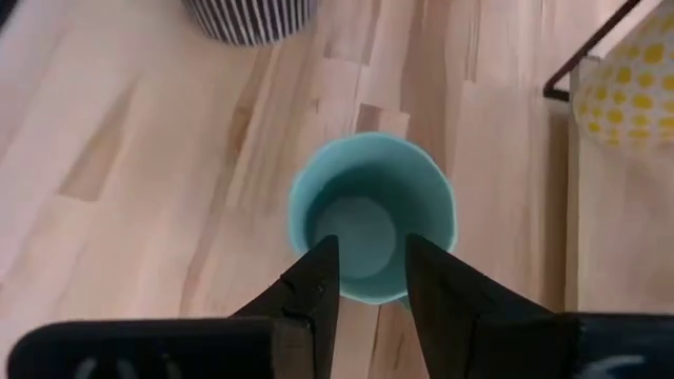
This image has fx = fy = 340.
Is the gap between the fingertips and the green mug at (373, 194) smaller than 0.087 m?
No

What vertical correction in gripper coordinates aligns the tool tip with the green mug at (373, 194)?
0.039 m down

